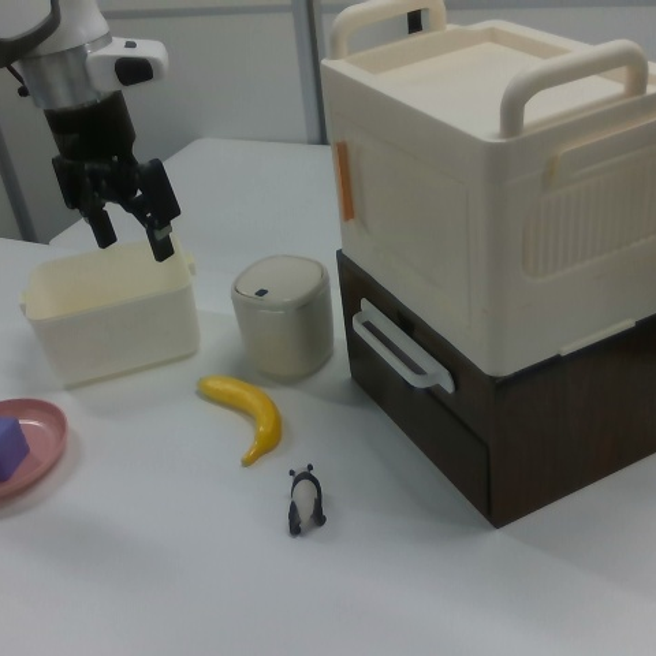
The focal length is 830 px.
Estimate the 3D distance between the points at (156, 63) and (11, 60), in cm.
12.9
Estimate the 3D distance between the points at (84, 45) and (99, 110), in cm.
5.8
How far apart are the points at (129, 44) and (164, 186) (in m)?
0.131
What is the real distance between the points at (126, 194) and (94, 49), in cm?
13.9
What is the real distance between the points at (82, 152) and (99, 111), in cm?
4.2
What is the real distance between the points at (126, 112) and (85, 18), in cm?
9.5
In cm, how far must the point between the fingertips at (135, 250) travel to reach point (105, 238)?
4.4
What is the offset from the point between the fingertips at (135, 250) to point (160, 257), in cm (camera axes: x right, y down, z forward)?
3.2, 1.0, -3.8
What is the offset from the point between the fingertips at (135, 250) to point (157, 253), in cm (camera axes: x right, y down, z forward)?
3.0, 0.7, -4.1
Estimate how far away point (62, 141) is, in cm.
77.3
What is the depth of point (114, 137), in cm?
77.5
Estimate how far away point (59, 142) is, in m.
0.779
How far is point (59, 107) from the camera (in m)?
0.760
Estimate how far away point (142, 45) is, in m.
0.758
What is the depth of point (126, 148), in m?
0.787
